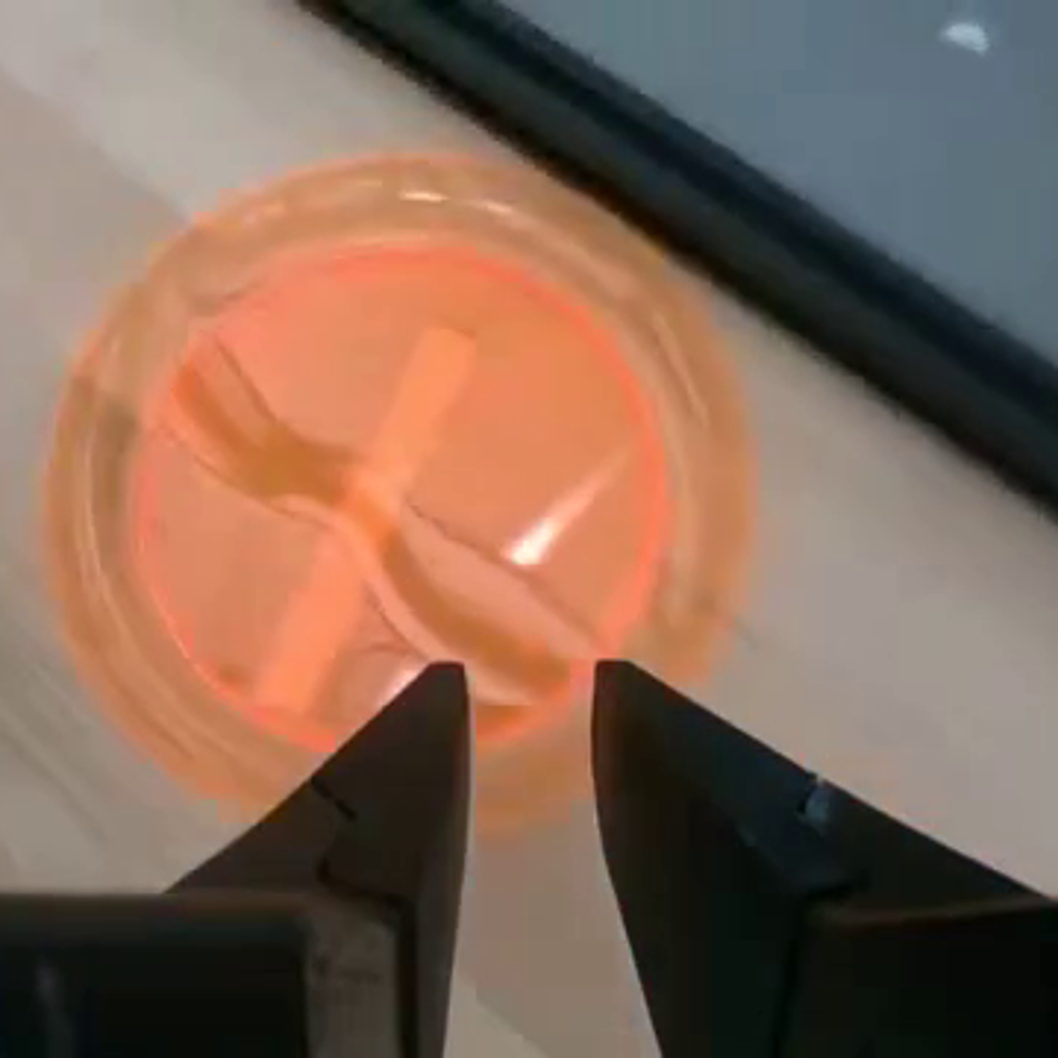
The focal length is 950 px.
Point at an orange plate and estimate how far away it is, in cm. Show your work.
Location: (401, 465)
Edge pixels: (52, 459), (744, 510)
Size in pixels = √((744 - 52)² + (510 - 459)²) = 694 px
Real size ≈ 16.4 cm
Distance from the camera = focal length × real size / size in pixels = 950 × 16.4 / 694 = 22.4 cm
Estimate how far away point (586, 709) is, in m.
0.206
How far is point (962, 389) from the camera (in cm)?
21.3
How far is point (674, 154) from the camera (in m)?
0.221
